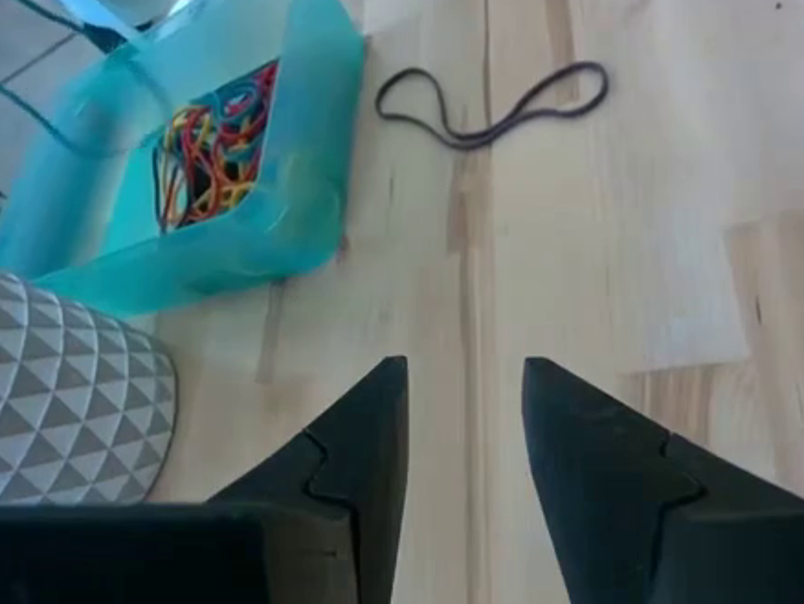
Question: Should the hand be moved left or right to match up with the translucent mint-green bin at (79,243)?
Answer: Left.

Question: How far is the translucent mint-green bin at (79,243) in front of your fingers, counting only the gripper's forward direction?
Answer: 13.3 in.

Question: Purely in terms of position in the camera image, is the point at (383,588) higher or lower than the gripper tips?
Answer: Lower.

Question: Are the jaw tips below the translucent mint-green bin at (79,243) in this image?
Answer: Yes.

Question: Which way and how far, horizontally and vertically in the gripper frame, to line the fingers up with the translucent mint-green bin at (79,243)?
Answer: 10.5 in left and 2.9 in down.

